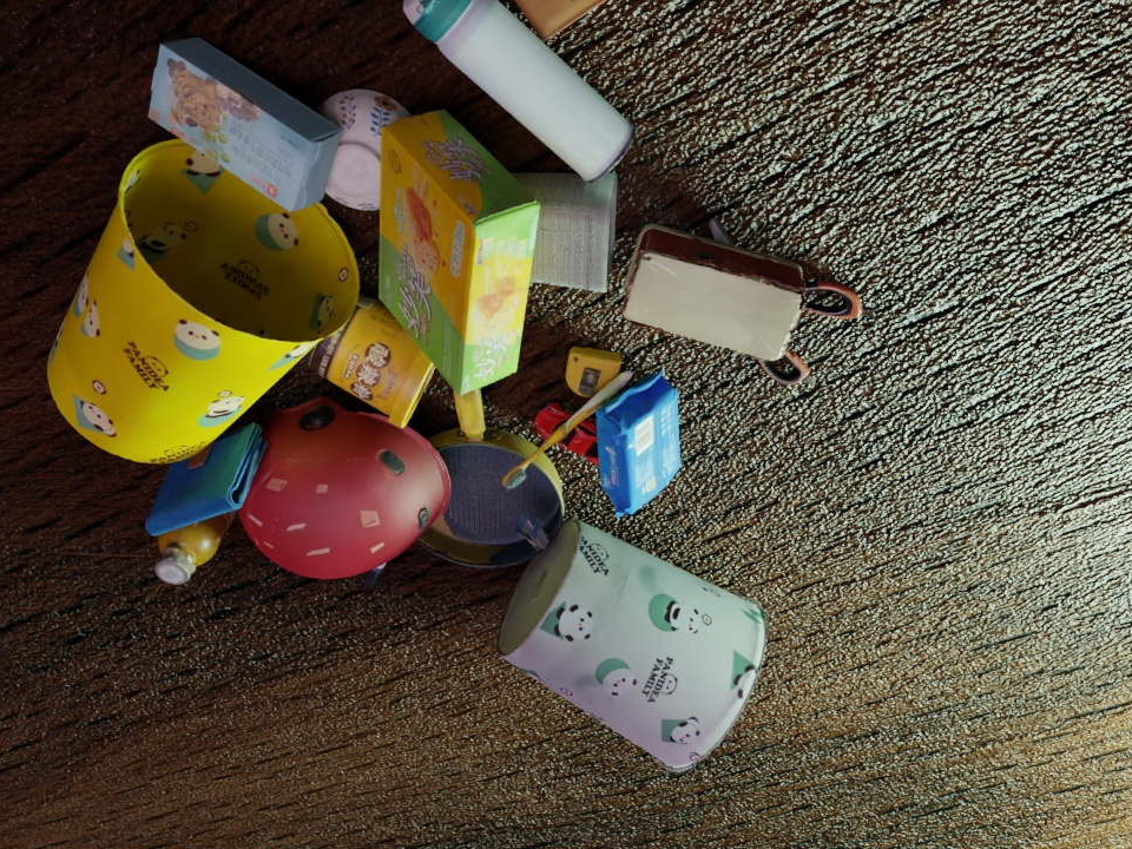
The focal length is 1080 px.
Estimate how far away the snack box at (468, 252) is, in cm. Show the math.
Opposite edges: (461, 125), (455, 392)
True size parallel to the image plane: about 24.6 cm
Size in the image = sqrt((461 - 455)^2 + (392 - 125)^2) = 267 px
Distance from the camera = focal length * true size / size in the image = 1080 * 24.6 / 267 = 99.5 cm
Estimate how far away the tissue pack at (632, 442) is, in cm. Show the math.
Opposite edges: (634, 383), (641, 508)
True size parallel to the image plane: about 13.6 cm
Size in the image = sqrt((641 - 634)^2 + (508 - 383)^2) = 125 px
Distance from the camera = focal length * true size / size in the image = 1080 * 13.6 / 125 = 117.5 cm
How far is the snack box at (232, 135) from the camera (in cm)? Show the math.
Opposite edges: (155, 65), (328, 180)
True size parallel to the image plane: about 18.6 cm
Size in the image = sqrt((328 - 155)^2 + (180 - 65)^2) = 208 px
Distance from the camera = focal length * true size / size in the image = 1080 * 18.6 / 208 = 96.6 cm
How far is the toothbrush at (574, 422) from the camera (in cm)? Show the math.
Opposite edges: (505, 486), (629, 371)
True size parallel to the image plane: about 18.3 cm
Size in the image = sqrt((629 - 505)^2 + (486 - 371)^2) = 169 px
Distance from the camera = focal length * true size / size in the image = 1080 * 18.3 / 169 = 116.9 cm
